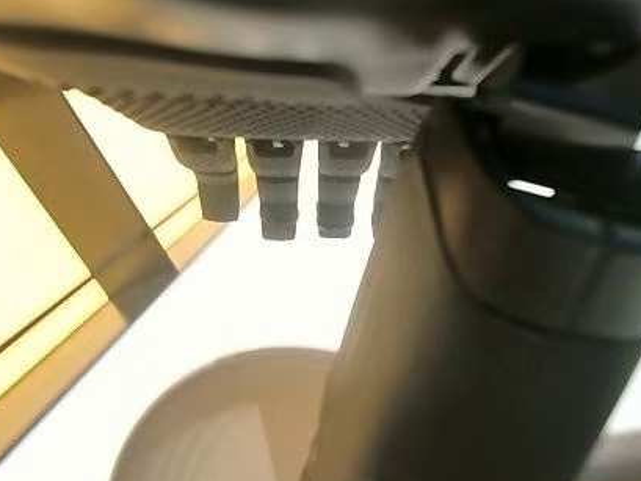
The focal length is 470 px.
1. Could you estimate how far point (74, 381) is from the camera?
0.458 m
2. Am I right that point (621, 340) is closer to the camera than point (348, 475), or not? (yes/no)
Yes
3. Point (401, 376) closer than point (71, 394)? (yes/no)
Yes
